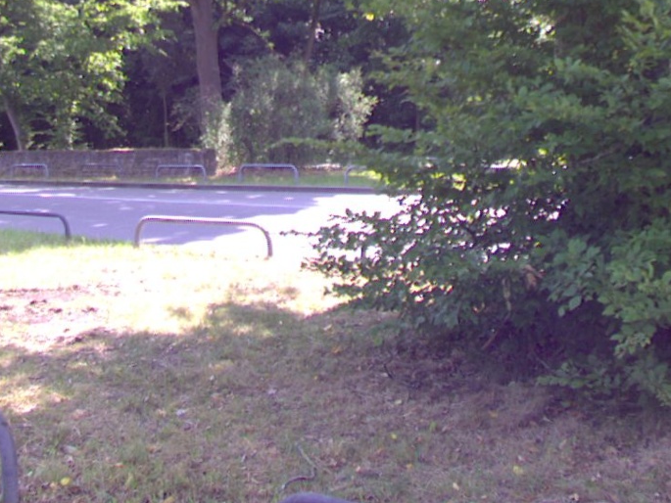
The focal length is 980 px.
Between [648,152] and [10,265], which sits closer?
[648,152]

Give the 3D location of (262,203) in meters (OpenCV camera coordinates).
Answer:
(-1.38, -0.89, 18.07)

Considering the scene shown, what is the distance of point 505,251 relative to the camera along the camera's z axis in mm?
4911

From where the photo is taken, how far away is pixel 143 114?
1884 inches

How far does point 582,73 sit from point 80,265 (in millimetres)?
5567

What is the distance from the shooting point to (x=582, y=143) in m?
4.70

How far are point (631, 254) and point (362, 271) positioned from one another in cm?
403

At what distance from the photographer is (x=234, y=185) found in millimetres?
22928

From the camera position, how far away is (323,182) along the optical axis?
909 inches

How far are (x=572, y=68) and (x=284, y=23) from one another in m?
40.2

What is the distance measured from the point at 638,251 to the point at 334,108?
2230 centimetres

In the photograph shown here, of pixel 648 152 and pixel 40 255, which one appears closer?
pixel 648 152

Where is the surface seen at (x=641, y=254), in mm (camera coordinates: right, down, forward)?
(1180, 0, 3968)

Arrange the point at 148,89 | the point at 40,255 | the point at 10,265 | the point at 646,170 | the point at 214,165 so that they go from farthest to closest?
the point at 148,89 > the point at 214,165 > the point at 40,255 > the point at 10,265 > the point at 646,170

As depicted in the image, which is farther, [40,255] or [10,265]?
[40,255]

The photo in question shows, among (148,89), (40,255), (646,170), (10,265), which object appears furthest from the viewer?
(148,89)

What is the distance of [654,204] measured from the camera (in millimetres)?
4400

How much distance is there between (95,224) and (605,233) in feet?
37.2

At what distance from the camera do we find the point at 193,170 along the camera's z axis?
2344 cm

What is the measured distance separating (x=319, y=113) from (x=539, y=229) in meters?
18.9

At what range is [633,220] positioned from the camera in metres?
5.01

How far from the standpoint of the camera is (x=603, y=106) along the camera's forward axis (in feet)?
12.8

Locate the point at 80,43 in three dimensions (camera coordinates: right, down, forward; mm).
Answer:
(-8285, -6541, 30646)
